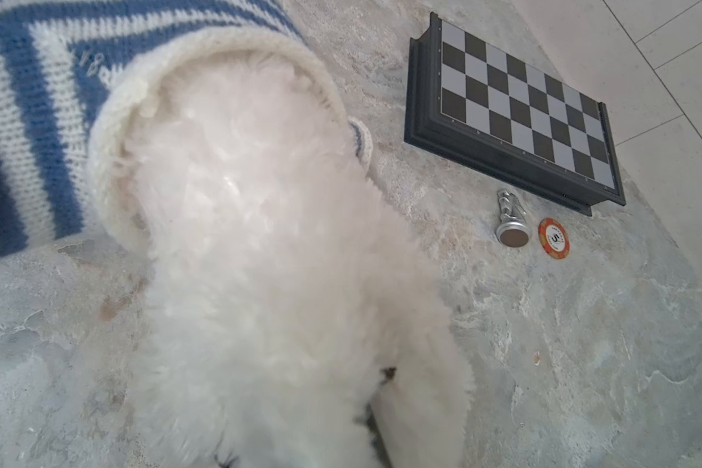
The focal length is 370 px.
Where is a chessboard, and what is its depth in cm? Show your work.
Pixel: (495, 115)
Edges: (409, 71), (620, 182)
Span in pixels = √((620 − 409)² + (182 − 71)²) = 238 px
Physical span ≈ 25.6 cm
Distance = focal length × physical span ÷ span in pixels = 370 × 25.6 ÷ 238 = 39.8 cm
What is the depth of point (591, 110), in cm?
43.3
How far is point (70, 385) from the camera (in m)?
0.205
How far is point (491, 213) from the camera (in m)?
0.370
